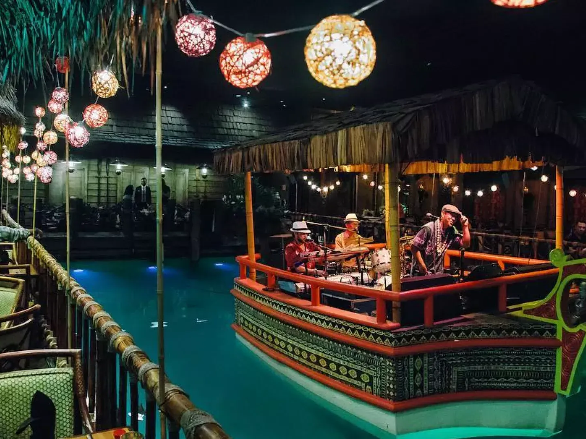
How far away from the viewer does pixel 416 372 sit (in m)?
5.43

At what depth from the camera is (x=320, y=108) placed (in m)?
23.5

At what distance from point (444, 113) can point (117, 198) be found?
21197 millimetres

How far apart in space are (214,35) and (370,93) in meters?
16.6

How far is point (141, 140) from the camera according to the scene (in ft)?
66.3

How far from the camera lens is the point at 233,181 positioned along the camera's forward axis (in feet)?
81.8

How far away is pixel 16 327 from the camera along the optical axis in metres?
3.82

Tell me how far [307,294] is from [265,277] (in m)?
1.74

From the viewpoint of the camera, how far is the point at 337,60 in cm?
350

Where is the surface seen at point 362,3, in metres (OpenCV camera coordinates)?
(1.49, -4.68, 10.68)

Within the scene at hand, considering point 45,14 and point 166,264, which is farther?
point 166,264

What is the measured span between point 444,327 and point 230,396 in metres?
3.04

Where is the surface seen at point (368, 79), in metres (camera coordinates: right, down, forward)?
(2.77, -5.13, 18.13)

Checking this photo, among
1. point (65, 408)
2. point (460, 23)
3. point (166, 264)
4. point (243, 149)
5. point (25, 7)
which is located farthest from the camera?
point (166, 264)

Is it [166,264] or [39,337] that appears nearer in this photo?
[39,337]

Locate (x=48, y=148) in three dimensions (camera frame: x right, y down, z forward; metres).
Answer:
(-8.24, -2.38, 16.43)

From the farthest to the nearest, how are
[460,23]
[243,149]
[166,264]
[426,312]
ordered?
[166,264] > [460,23] > [243,149] > [426,312]

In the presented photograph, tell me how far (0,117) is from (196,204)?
399 inches

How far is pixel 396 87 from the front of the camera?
18432 mm

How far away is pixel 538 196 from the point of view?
17346 millimetres

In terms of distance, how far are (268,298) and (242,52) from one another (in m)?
4.25

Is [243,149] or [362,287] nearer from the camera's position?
[362,287]

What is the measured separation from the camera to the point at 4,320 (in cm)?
406
